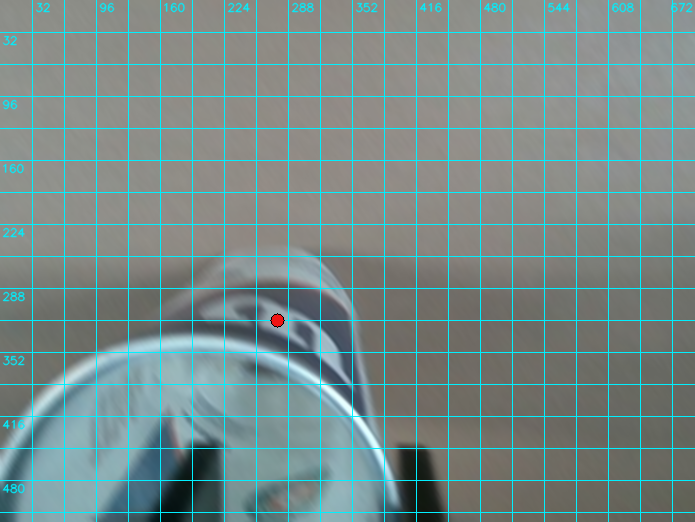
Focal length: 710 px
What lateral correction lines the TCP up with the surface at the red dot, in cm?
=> left 0.9 cm
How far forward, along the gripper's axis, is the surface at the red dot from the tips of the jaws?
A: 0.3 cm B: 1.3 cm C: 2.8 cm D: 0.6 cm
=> C
